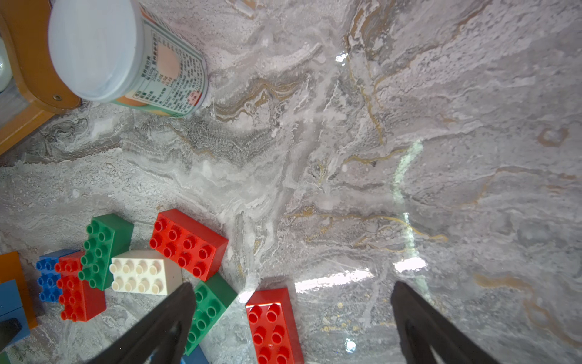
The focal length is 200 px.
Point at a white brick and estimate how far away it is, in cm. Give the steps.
Position in the image: (144, 272)
Edge pixels: (109, 268), (181, 274)
Apparent span = sqrt((181 - 109)**2 + (274 - 268)**2) = 72 px
Physical span ~ 6.7 cm
Distance from the camera = focal length * physical span / apparent span = 200 * 6.7 / 72 = 18.6 cm
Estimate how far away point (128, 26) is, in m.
0.117
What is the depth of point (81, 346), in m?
0.247
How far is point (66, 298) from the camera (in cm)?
21.5
